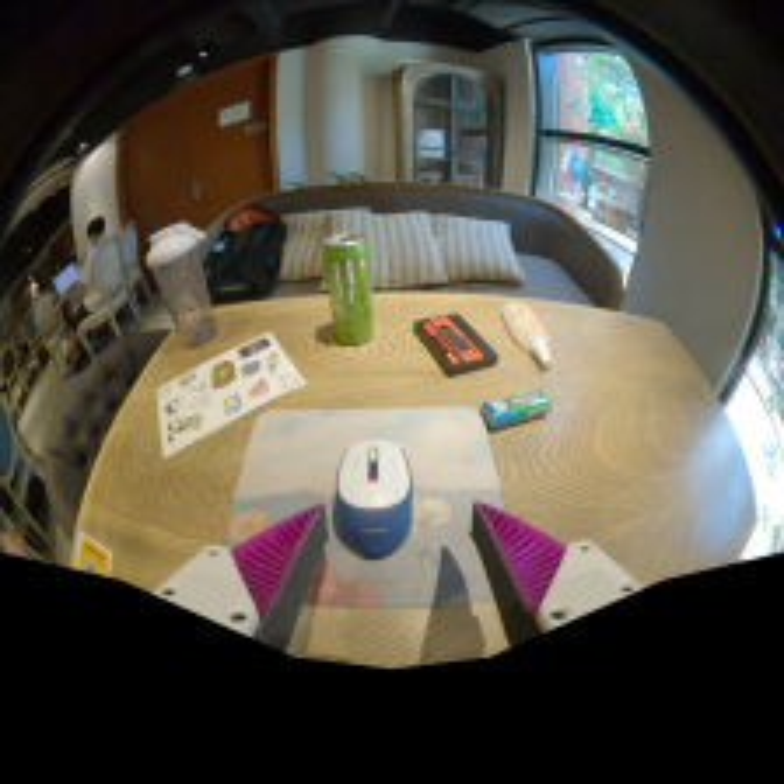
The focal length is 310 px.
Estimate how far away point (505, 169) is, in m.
1.884
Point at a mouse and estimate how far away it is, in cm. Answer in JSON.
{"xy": [372, 495], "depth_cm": 23.3}
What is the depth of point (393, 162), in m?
2.148
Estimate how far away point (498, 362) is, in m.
0.412
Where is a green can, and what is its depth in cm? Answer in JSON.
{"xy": [348, 257], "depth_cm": 34.6}
